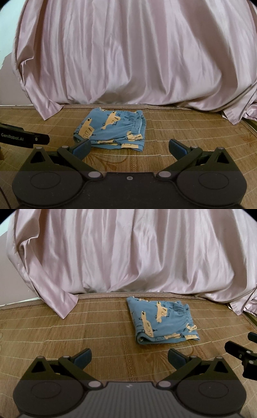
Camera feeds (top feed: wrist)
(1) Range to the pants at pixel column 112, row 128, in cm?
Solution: 34.3 centimeters
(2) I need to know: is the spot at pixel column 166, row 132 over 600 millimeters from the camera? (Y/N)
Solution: N
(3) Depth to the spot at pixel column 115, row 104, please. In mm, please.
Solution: 566 millimeters
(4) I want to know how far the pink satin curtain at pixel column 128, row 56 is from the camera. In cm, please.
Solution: 45.1 centimeters
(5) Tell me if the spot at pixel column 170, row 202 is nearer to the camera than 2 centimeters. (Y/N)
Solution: N
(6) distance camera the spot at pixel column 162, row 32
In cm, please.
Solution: 41.7 centimeters
